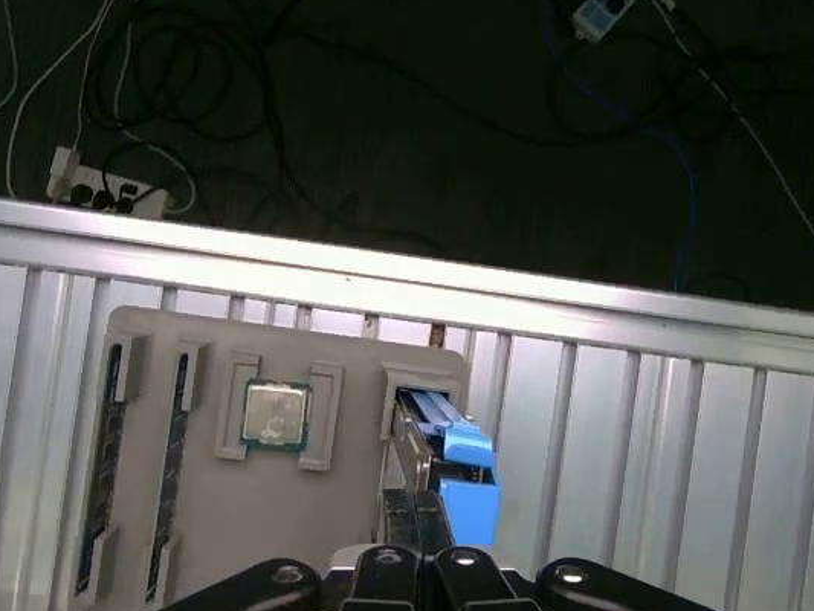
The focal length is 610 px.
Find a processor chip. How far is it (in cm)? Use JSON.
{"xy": [277, 405], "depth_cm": 33.5}
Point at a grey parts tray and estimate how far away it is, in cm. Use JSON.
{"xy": [239, 446], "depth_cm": 33.7}
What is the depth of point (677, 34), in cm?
121.4
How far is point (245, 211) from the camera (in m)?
1.178
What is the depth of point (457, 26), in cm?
119.8
